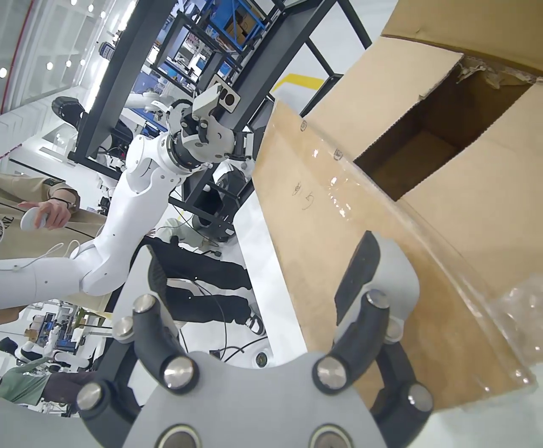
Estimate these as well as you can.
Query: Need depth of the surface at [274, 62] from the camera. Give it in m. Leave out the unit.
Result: 0.583
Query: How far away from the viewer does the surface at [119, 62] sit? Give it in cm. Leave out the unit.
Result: 46.8
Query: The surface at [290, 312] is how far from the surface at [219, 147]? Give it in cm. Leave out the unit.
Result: 31.1
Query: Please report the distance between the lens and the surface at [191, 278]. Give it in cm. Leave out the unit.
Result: 107.5
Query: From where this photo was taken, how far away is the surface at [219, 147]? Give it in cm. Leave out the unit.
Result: 30.9
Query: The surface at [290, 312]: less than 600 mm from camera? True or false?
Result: true
